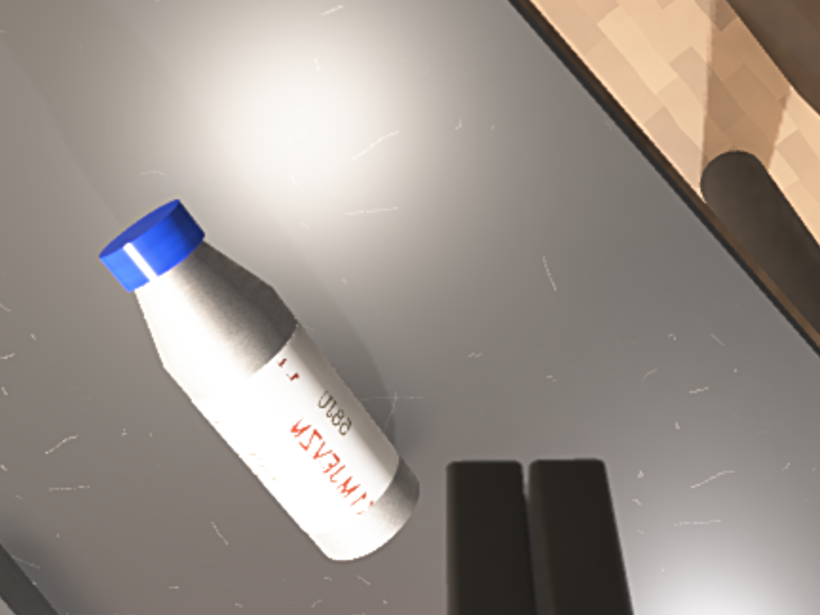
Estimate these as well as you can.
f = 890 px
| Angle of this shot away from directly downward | 30 degrees |
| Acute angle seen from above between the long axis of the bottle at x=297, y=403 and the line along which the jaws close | 60 degrees |
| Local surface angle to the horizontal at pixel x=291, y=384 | 49 degrees |
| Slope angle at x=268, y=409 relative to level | 20 degrees |
